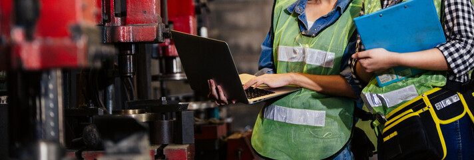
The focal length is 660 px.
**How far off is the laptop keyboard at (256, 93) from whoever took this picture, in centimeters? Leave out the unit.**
235.6

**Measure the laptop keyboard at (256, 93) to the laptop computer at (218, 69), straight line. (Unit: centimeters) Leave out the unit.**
20.4

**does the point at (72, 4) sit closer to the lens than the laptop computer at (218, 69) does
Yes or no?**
yes

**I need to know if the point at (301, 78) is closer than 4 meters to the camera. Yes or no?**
yes

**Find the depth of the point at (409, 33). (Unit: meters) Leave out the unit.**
2.041

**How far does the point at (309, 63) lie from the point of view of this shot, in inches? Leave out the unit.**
94.0

